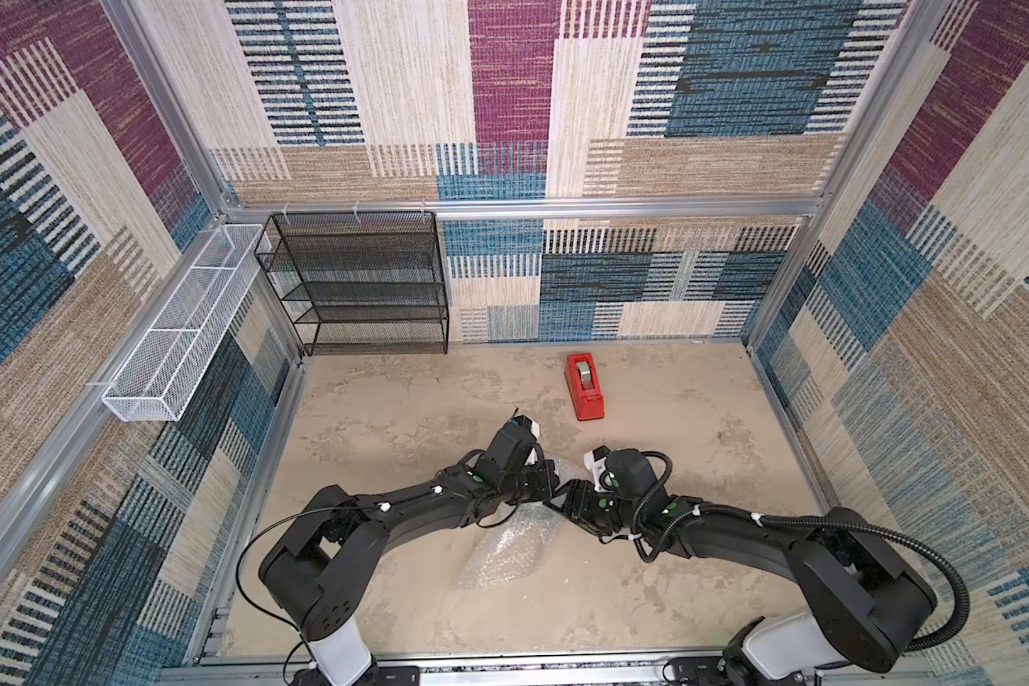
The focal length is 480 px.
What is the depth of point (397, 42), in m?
0.742
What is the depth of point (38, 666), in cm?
57.5
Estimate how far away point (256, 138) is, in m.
0.854
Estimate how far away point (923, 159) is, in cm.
74.4
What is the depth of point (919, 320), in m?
0.760
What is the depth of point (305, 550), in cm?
49.4
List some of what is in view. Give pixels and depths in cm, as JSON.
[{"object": "red tape dispenser", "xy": [580, 370], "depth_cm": 108.0}, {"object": "black wire mesh shelf", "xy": [356, 283], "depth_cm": 112.1}, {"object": "white wire mesh basket", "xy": [161, 374], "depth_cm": 72.2}]
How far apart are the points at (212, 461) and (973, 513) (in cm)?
125.6
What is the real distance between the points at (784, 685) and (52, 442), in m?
1.081
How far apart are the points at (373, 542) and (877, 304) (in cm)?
92.1
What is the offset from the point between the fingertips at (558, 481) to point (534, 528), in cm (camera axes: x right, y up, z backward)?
-4.7, -7.6, 4.3
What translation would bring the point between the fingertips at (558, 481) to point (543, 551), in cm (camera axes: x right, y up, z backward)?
-3.0, -12.0, 3.3
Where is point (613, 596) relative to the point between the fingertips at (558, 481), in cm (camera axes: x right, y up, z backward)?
9.3, -19.4, 4.9
